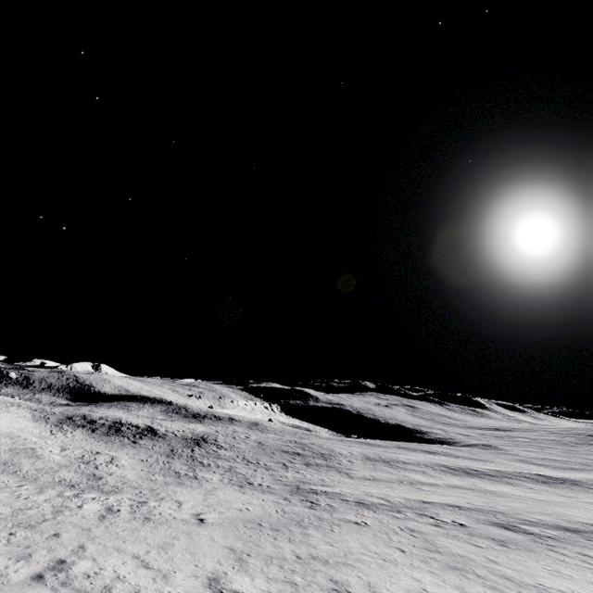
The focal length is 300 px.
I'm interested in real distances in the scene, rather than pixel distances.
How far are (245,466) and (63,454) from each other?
18767 millimetres

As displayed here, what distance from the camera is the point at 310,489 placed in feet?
83.3

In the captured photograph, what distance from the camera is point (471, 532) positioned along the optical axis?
1541cm

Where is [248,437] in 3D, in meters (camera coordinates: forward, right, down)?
(53.38, -8.59, 25.44)

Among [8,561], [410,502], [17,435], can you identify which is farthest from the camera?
[17,435]

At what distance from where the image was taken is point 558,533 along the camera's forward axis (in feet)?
53.3

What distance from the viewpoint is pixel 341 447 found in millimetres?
56250

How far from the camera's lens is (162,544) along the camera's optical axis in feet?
36.9

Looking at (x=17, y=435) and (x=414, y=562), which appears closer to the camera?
(x=414, y=562)

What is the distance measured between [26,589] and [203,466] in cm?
2828

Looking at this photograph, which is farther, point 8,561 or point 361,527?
point 361,527

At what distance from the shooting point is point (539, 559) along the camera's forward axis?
484 inches

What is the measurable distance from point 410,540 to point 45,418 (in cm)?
5645

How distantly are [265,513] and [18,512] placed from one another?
38.5 feet

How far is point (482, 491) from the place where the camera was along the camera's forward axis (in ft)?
104

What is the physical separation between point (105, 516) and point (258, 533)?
7.70 meters

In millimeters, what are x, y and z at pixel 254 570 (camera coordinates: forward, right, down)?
(9555, -1359, 8823)

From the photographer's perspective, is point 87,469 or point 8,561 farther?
point 87,469

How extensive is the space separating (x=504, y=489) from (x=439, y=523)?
84.8 ft

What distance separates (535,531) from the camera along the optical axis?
16297 mm

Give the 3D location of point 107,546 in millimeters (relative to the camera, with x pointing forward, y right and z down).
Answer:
(10609, -6747, 8935)

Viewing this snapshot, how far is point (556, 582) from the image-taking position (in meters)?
10.2

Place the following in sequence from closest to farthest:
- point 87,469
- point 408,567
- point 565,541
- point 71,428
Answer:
point 408,567, point 565,541, point 87,469, point 71,428
